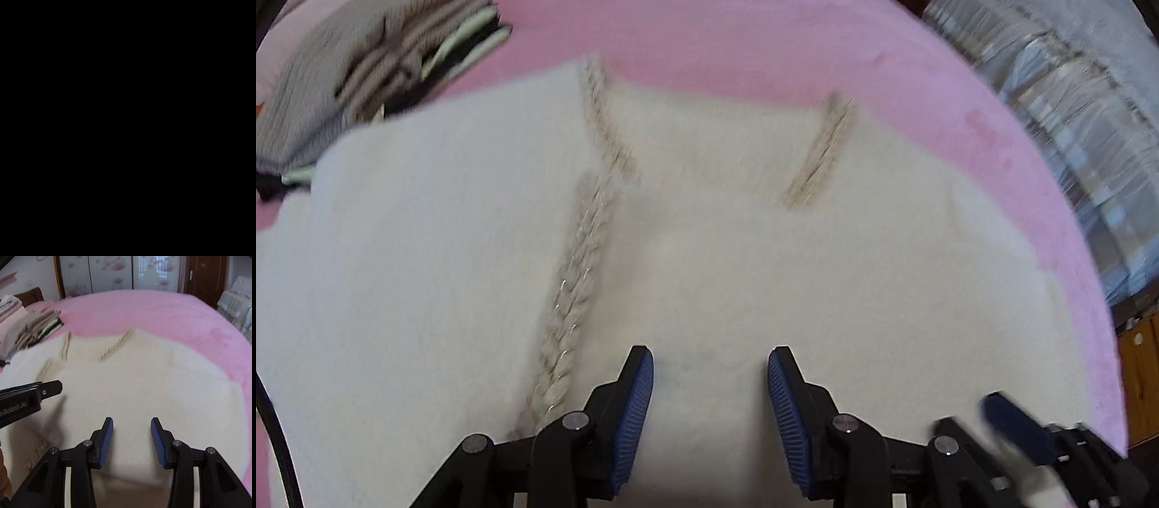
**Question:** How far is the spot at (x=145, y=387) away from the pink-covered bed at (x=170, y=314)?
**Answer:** About 15.6 inches

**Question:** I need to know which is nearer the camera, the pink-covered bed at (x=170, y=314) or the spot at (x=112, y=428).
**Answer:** The spot at (x=112, y=428)

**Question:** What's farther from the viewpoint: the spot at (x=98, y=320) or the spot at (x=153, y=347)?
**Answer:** The spot at (x=98, y=320)

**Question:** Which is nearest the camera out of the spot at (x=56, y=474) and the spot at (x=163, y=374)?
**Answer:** The spot at (x=56, y=474)

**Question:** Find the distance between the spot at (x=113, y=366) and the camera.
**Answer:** About 7.9 inches

